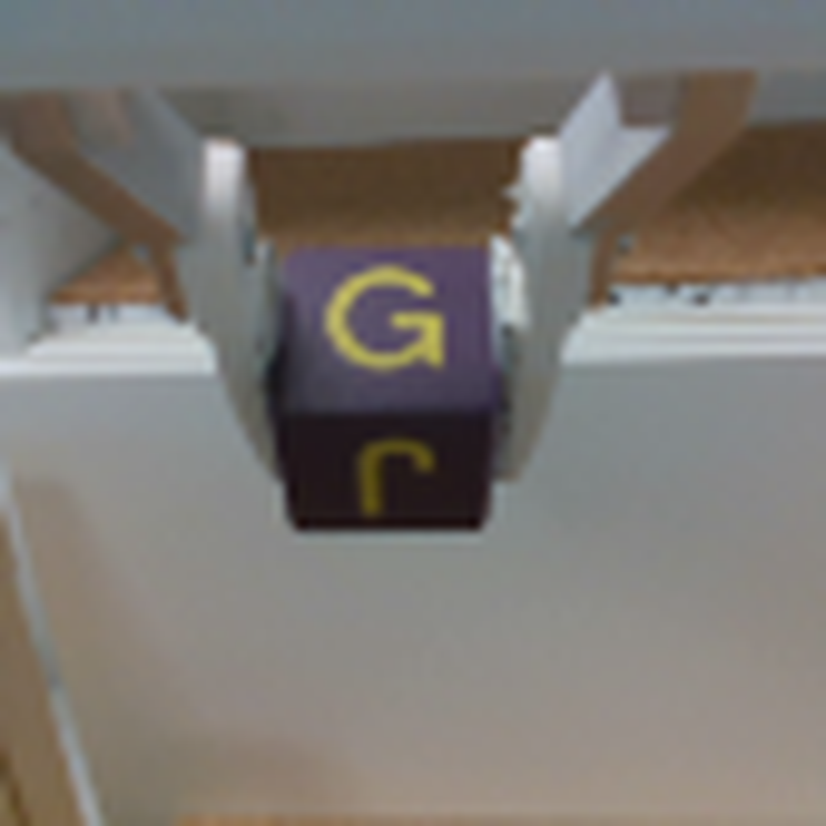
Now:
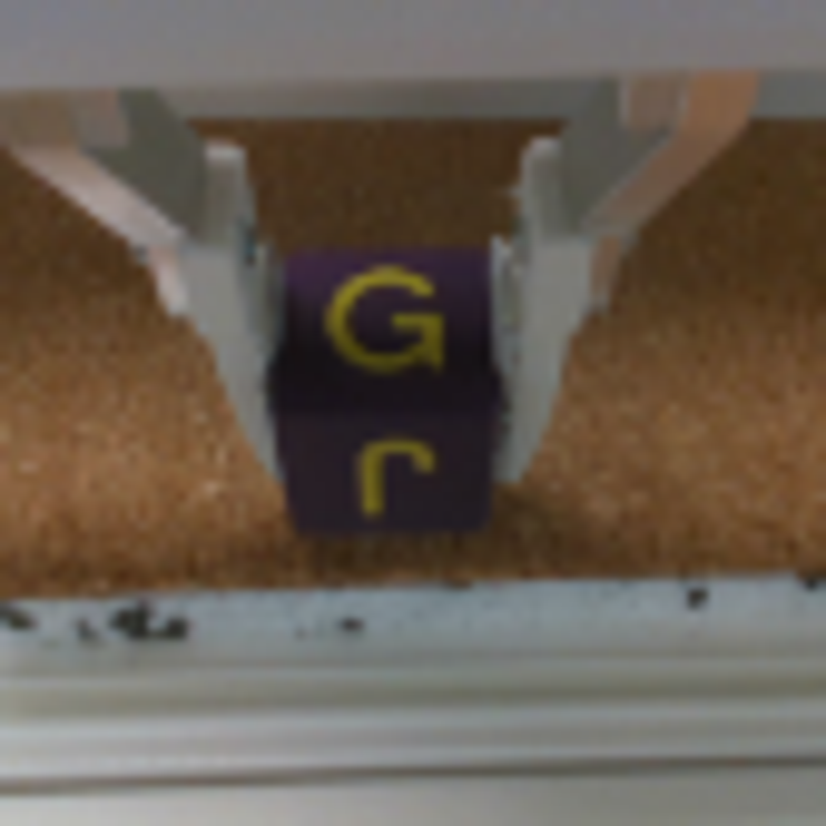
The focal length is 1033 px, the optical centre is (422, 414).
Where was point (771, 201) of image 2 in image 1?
[741, 163]
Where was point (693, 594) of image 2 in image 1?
[611, 300]
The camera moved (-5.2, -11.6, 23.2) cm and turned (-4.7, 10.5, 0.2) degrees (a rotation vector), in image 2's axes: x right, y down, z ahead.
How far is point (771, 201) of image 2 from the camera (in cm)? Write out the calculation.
Match in image 1: (741, 163)
Lens distortion: small
Without the rotation = (741, 163) rotated by (4.7, -10.5, -0.2) degrees = (546, 82)
Parallax in x = 546 - 771 = -225 px
Pixels from centre = 546 - 422 = 124 px
Depth = (focal length × move right - pixels from centre × move ahead) / parallax = (1033 × (-5.2) - 124 × 23.2) / (-225) = (-5371.6 - 2876.8) / (-225) = -8248.4 / (-225) = 36.7 cm
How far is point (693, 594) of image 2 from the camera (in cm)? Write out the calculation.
Match in image 1: (611, 300)
Lens distortion: small
Without the rotation = (611, 300) rotated by (4.7, -10.5, -0.2) degrees = (420, 215)
Parallax in y = 215 - 594 = -379 px
Pixels from centre = 215 - 414 = -199 px
Depth = (focal length × move down - pixels from centre × move ahead) / parallax = (1033 × (-11.6) - (-199) × 23.2) / (-379) = (-11982.8 - (-4616.8)) / (-379) = -7366 / (-379) = 19.4 cm
